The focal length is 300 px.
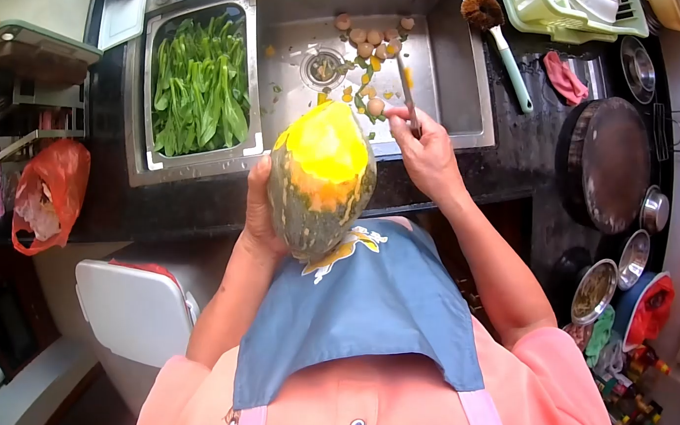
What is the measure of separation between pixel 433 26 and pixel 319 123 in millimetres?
607

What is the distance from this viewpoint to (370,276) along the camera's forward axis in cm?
28.3

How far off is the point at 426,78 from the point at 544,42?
12.86 inches

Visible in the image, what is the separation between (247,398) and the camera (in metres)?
0.202

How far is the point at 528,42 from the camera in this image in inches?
18.49

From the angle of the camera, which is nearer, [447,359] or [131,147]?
[447,359]

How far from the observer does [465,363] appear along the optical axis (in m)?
0.214

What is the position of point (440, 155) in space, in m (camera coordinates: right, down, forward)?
(0.120, -0.067, 0.344)

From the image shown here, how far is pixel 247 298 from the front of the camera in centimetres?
37.2

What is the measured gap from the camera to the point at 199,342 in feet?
1.146

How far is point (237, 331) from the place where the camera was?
357 millimetres

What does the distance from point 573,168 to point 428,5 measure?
0.535 metres

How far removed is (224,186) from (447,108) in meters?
0.579

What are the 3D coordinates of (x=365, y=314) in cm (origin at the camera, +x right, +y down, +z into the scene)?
(1.8, 7.9, 22.4)

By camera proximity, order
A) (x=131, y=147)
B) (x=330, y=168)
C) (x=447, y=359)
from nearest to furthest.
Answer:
(x=447, y=359) → (x=330, y=168) → (x=131, y=147)

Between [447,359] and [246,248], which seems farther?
[246,248]

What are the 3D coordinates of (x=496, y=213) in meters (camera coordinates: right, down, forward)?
(0.410, 0.010, 0.721)

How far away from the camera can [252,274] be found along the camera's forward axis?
1.233ft

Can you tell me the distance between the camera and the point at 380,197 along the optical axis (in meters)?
0.530

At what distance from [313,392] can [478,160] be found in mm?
493

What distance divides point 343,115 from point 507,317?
328 mm

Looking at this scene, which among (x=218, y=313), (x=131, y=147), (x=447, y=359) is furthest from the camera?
(x=131, y=147)
